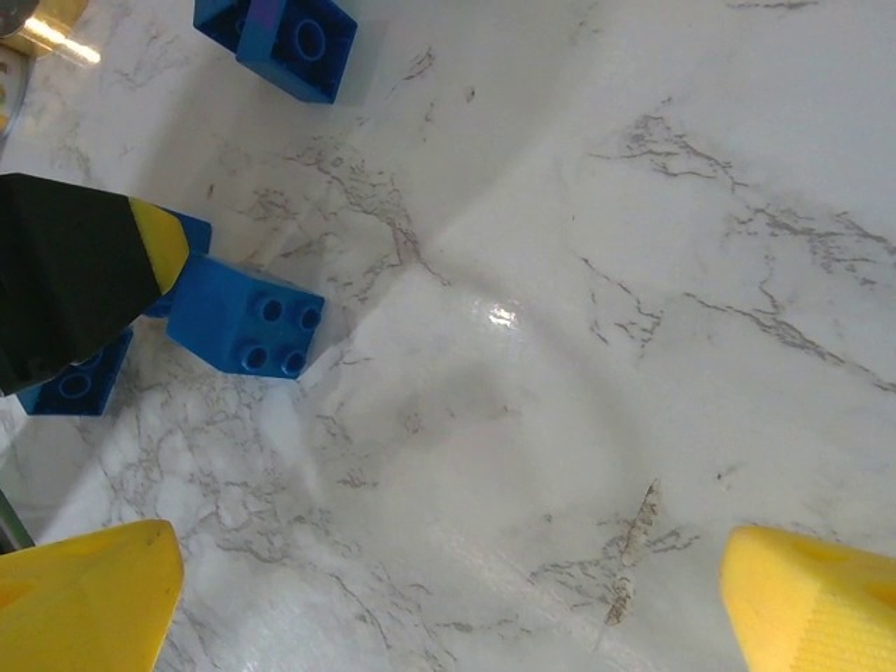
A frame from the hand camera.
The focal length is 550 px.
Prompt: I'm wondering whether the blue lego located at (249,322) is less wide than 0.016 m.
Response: No

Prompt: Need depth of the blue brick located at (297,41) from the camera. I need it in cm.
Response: Depth: 19.0 cm.

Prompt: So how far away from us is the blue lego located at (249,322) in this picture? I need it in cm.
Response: Close to 17.7 cm.

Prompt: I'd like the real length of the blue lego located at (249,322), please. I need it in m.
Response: Maybe 0.050 m.

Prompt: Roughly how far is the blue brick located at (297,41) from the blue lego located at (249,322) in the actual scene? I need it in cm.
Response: Estimated: 10.0 cm.

